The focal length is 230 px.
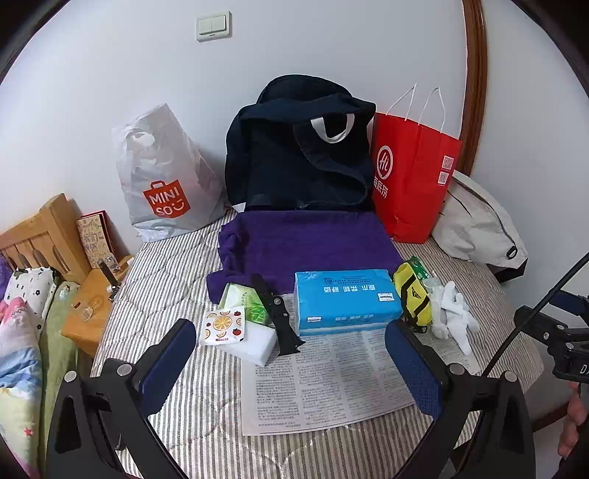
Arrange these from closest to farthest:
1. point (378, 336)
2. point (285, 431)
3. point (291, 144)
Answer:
point (285, 431) < point (378, 336) < point (291, 144)

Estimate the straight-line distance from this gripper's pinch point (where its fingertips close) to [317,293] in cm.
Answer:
19.0

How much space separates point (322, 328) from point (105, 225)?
0.804m

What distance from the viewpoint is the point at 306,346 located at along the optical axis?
31.5 centimetres

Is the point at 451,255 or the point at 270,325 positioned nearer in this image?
the point at 270,325

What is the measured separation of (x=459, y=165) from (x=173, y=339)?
2.961 feet

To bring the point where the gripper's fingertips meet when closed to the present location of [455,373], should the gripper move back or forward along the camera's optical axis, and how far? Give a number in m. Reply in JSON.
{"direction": "back", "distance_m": 0.071}

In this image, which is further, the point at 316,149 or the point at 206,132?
the point at 206,132

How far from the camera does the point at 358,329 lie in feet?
1.072

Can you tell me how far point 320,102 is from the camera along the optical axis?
375 millimetres

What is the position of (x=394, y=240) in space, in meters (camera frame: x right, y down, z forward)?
(0.249, -0.038, 0.506)

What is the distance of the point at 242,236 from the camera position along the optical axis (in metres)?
0.476

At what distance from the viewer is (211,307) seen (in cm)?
36.7

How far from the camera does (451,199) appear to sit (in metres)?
0.460

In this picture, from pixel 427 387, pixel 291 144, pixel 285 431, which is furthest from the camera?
pixel 291 144

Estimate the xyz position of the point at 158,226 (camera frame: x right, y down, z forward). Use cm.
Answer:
(-32.3, -7.1, 47.9)

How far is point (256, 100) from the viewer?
18.79 inches

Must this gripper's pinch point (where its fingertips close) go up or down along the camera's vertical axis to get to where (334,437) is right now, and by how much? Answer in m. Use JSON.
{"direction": "down", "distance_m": 0.191}

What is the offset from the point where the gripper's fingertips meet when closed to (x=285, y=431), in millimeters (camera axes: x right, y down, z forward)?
(-6, 179, 85)

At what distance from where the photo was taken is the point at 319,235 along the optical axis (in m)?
0.507

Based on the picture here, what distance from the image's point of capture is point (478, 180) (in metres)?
0.565

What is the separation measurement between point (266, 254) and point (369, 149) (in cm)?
40.2

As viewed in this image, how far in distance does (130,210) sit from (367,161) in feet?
1.985

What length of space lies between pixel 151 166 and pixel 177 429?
0.438m

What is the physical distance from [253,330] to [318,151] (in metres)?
0.397

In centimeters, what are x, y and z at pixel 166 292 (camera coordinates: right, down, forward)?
(-23.8, 6.9, 38.5)

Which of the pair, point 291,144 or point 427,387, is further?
point 291,144
